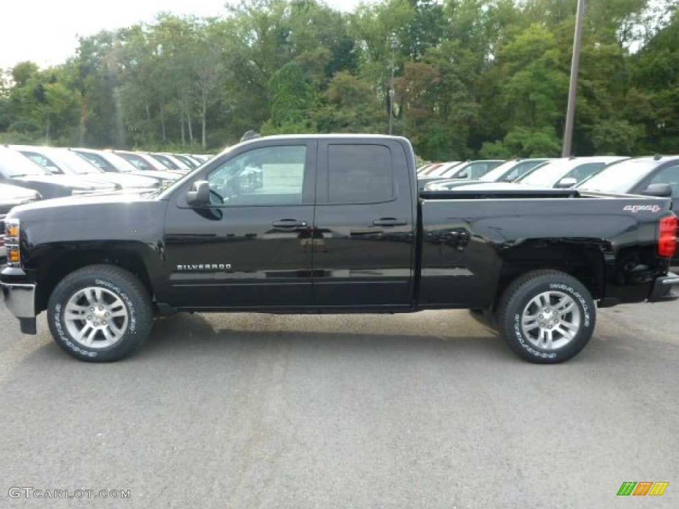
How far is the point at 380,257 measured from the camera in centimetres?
509

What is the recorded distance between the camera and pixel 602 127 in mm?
48158

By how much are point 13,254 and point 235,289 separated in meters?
1.91

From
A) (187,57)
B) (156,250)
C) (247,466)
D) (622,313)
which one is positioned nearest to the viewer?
(247,466)

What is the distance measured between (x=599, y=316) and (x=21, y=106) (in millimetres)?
74648

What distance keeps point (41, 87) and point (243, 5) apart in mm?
25605

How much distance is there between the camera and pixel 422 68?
5337 centimetres

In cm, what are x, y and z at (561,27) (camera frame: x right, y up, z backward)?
(1946, 1994, -5270)

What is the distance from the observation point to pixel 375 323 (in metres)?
6.41

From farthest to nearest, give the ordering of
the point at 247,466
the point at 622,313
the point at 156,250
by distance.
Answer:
the point at 622,313
the point at 156,250
the point at 247,466

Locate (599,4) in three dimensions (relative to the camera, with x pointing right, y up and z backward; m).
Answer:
(24.71, 23.81, -57.13)

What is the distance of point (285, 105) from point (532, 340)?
58572 mm

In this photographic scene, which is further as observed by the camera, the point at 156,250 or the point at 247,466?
the point at 156,250

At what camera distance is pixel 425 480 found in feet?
10.7

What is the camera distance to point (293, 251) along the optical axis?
16.6 feet

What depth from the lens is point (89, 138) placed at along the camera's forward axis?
7318 cm

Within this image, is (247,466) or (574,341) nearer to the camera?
(247,466)

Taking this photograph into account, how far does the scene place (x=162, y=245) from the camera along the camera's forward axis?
16.5 ft

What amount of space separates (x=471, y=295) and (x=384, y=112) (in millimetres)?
52373

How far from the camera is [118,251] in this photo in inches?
203

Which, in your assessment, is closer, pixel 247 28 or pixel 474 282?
pixel 474 282

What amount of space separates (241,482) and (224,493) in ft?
0.40

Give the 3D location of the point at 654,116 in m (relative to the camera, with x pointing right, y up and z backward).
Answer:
(26.08, 11.39, -49.68)
